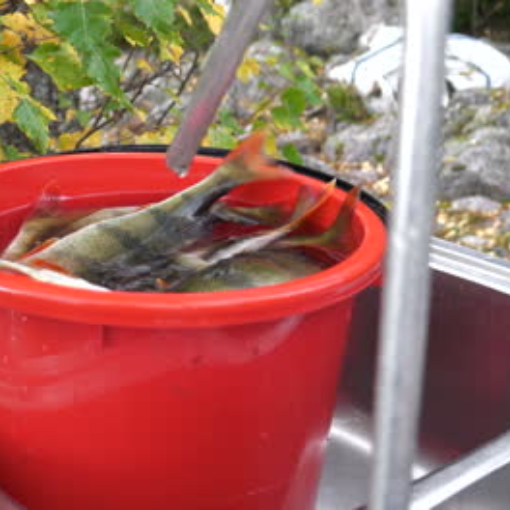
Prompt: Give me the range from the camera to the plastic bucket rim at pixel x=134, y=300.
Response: That's 79.9 centimeters.

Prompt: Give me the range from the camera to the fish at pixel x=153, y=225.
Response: That's 91.8 centimeters.

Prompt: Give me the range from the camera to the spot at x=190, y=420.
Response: That's 83.1 centimeters.

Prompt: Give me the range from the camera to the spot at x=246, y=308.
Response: That's 80.0 centimeters.

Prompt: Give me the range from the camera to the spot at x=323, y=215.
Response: That's 93.2 centimeters.

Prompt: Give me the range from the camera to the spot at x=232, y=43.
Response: That's 72.7 centimeters.

